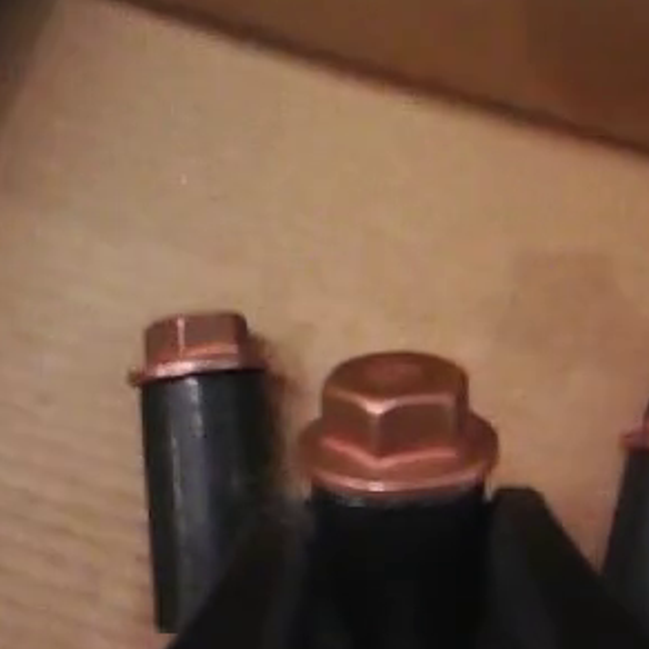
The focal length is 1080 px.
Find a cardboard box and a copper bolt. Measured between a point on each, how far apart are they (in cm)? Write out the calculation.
Cardboard box: pixel (56, 74), depth ≈ 15.4 cm
Copper bolt: pixel (396, 434), depth ≈ 10.1 cm
Gap across the image ≈ 6.4 cm
Depth gap = 15.4 - 10.1 = 5.3 cm
Total distance = sqrt(gap across the image^2 + depth gap^2) = sqrt(6.4^2 + 5.3^2) = 8.3 cm
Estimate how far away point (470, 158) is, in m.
0.153
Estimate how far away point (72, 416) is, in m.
0.146
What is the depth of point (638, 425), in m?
0.147
